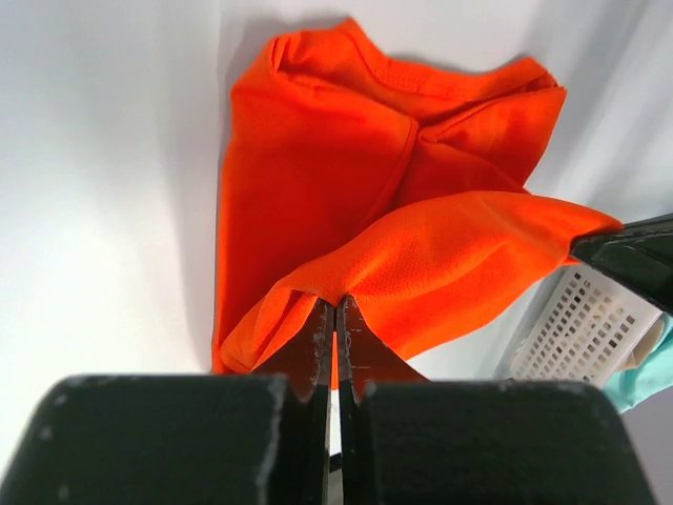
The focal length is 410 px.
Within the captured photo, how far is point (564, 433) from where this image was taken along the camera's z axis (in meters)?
0.030

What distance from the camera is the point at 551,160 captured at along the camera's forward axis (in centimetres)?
33.2

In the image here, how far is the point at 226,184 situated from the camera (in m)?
0.199

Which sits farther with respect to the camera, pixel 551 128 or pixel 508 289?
pixel 551 128

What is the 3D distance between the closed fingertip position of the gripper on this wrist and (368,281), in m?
0.015

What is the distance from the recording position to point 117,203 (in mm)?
182

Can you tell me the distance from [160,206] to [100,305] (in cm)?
6.2

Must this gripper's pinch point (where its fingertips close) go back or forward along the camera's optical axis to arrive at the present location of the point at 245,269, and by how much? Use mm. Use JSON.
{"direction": "forward", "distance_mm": 70}

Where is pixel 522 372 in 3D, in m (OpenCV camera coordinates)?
(0.233, 0.151, 0.516)

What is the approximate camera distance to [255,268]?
0.221m

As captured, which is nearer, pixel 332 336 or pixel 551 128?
pixel 332 336

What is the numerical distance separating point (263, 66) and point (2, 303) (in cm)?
15.7

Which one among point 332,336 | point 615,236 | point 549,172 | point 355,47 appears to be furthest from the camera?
point 549,172

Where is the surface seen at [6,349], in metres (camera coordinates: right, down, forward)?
(-0.160, 0.046, 0.194)

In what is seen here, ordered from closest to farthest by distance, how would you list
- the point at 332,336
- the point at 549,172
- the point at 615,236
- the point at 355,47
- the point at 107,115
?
the point at 332,336
the point at 107,115
the point at 355,47
the point at 615,236
the point at 549,172

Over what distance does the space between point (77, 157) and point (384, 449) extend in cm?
18.2

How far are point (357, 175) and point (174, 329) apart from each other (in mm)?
138

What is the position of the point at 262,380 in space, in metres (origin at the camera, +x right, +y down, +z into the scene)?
(-0.006, 0.011, 0.034)

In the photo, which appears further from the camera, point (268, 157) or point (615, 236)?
point (615, 236)

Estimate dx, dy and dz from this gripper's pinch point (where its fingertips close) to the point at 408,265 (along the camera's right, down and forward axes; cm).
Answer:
(2.9, -1.3, 1.3)

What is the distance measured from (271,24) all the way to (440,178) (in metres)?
0.127

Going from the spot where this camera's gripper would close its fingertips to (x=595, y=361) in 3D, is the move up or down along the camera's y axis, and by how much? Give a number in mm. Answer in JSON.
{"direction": "down", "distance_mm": 93}

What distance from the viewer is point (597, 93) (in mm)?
314

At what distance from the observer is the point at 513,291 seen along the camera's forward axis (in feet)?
0.677

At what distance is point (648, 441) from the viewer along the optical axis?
0.711 m

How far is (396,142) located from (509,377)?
0.440 meters

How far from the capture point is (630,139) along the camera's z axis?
37.8 centimetres
